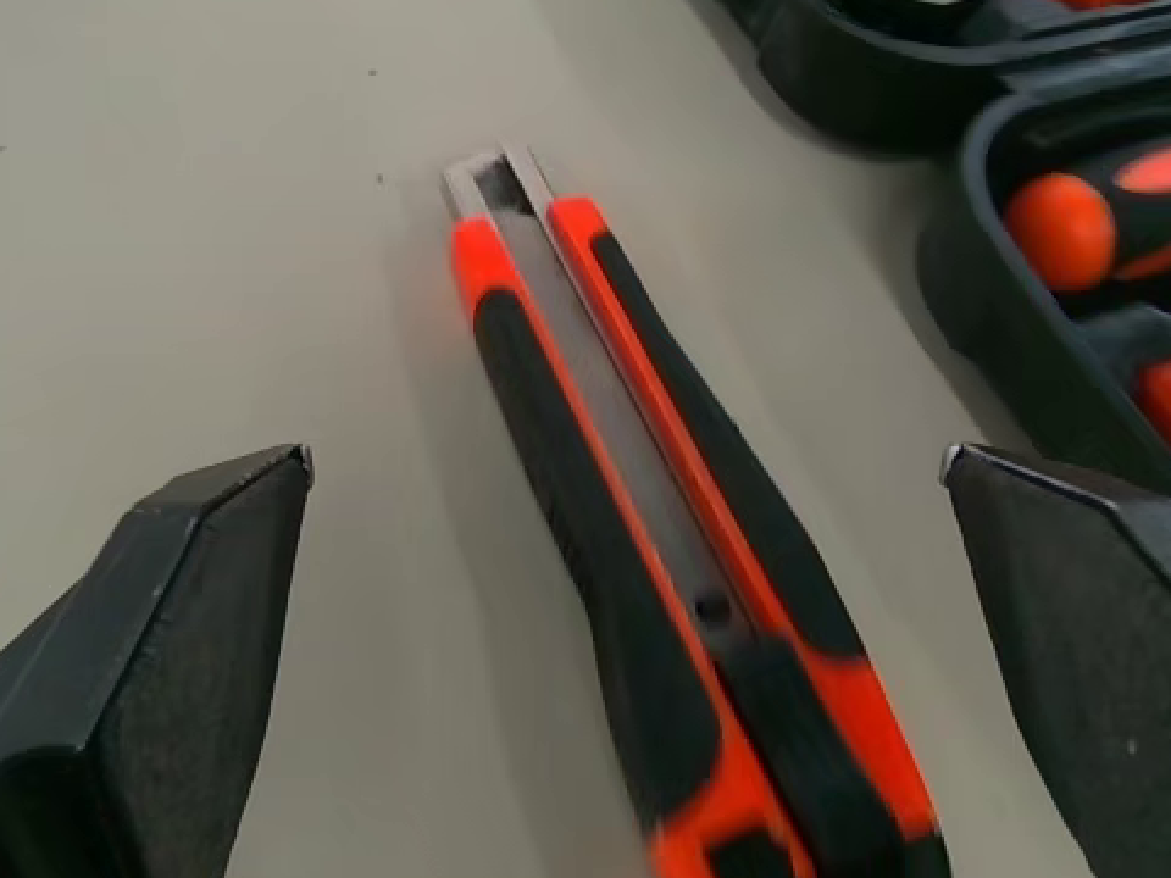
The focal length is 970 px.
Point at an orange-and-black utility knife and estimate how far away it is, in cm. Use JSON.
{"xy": [779, 793], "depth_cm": 12.1}
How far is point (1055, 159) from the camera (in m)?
0.18
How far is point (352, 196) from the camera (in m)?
0.18
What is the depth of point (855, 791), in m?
0.12
